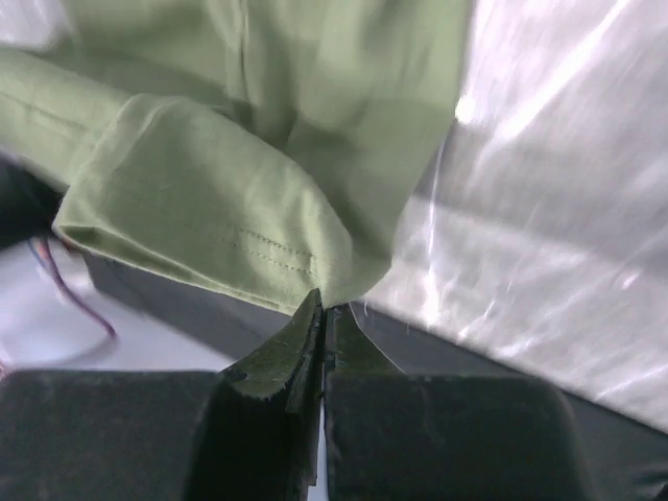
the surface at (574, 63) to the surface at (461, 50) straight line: 42 millimeters
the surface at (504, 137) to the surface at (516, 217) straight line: 38 millimeters
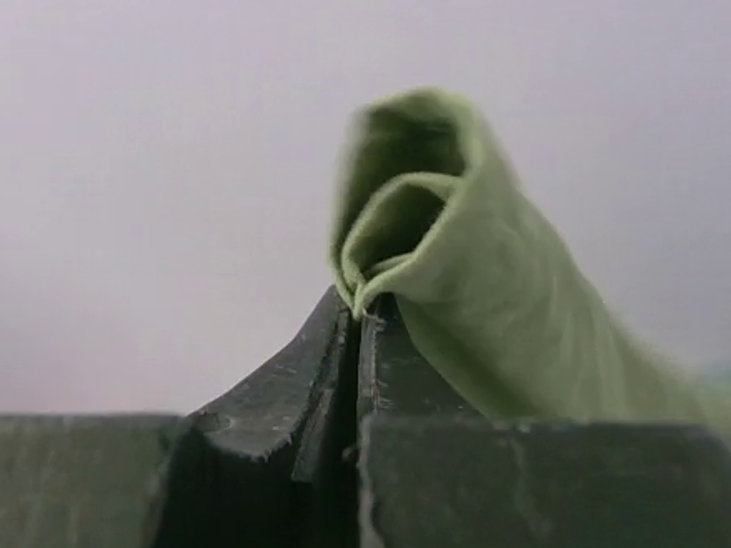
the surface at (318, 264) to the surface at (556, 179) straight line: 232 millimeters
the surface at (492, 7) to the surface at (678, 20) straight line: 126 millimeters
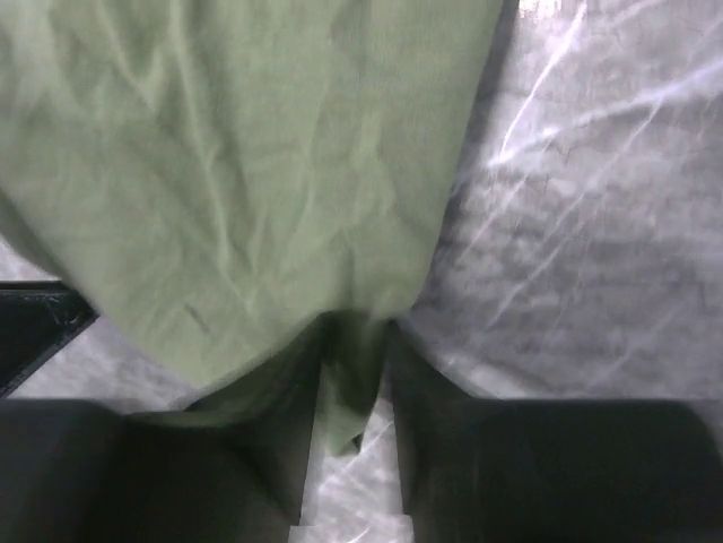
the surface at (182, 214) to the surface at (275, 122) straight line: 48 millimeters
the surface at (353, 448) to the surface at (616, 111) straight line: 133 millimeters
